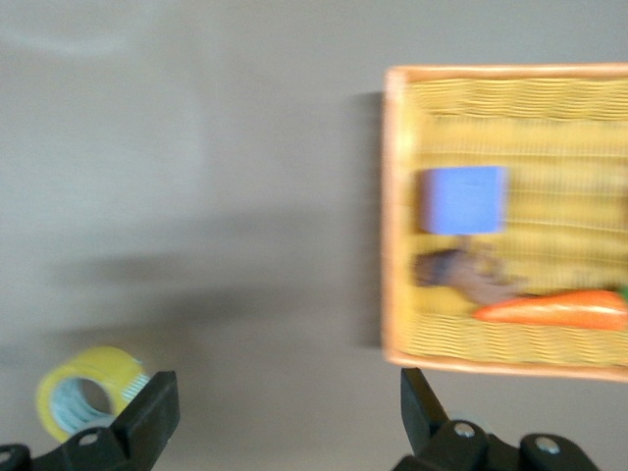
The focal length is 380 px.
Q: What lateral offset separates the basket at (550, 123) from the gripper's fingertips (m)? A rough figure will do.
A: right: 0.25 m
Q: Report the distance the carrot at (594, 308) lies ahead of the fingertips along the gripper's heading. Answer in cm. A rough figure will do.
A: 21 cm
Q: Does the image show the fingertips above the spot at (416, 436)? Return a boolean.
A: true
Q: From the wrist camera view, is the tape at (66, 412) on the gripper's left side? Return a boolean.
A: true
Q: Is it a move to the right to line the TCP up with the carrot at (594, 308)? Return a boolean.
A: true
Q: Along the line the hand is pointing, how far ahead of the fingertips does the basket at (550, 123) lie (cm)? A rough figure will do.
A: 24 cm
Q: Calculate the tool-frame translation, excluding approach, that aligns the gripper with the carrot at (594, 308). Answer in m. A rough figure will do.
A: right: 0.30 m, then down: 0.04 m
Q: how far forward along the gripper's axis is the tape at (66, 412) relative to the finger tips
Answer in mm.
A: 251 mm
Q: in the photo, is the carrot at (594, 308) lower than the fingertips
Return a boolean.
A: false
